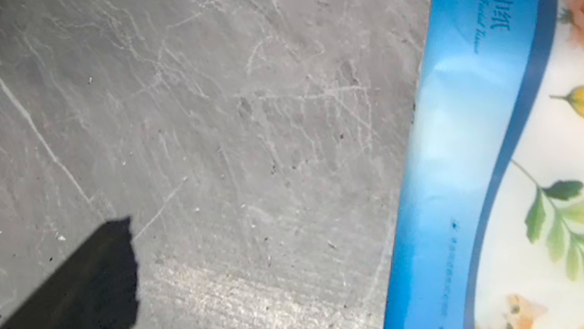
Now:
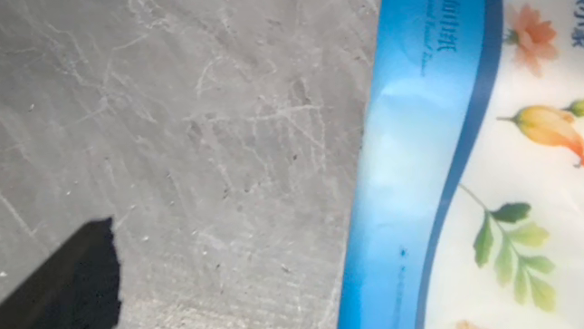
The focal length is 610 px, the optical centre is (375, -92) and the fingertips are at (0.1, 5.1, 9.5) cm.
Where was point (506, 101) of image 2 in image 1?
[559, 79]
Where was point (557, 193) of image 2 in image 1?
out of view
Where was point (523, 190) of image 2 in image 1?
[576, 168]
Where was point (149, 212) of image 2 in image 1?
[201, 184]
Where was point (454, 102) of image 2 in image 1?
[506, 80]
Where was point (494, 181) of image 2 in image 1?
[547, 158]
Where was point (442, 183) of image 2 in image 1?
[494, 159]
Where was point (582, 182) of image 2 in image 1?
out of view
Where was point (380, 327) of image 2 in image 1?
[431, 297]
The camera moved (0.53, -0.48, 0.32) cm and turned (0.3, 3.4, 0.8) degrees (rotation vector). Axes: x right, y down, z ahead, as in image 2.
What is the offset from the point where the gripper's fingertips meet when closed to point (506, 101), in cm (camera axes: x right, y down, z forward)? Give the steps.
In image 1: (559, 79)
Lens distortion: small, but non-square pixels can throw off triangulation
Estimated depth: about 16.1 cm
Right of the camera: about 3.5 cm
Down from the camera: about 4.7 cm
Offset = (right, down, depth) - fingertips = (3.5, 4.7, 16.1) - (0.1, 5.1, 9.5) = (3.4, -0.4, 6.6) cm
Would the fingertips close on that exact spot? no
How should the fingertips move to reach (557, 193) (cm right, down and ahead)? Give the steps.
In image 1: out of view, so can't triangulate
Estimated depth: about 15.5 cm
Right of the camera: about 4.6 cm
Down from the camera: about 6.8 cm
Offset = (right, down, depth) - fingertips = (4.6, 6.8, 15.5) - (0.1, 5.1, 9.5) = (4.5, 1.7, 6.0) cm
Would the fingertips close on that exact spot? no
